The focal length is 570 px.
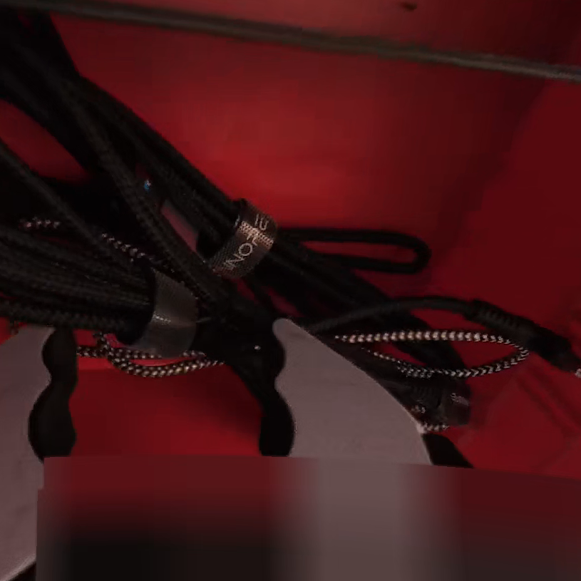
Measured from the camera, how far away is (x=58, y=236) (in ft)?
0.381

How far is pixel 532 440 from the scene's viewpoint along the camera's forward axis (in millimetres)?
204

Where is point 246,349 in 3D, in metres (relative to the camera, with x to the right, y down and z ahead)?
(-0.012, 0.016, 0.144)

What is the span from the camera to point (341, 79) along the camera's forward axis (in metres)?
0.169

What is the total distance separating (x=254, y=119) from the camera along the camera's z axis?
16.6 centimetres

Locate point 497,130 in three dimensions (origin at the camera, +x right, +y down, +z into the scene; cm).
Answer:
(6.0, -4.7, 20.3)

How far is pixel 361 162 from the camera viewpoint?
0.620ft

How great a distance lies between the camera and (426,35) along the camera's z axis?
0.566 ft

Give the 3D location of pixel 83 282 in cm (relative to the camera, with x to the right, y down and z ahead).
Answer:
(-4.2, -0.1, 10.9)

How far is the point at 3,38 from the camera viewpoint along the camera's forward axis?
0.309 ft

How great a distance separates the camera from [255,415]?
205mm

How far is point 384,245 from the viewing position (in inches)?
8.34
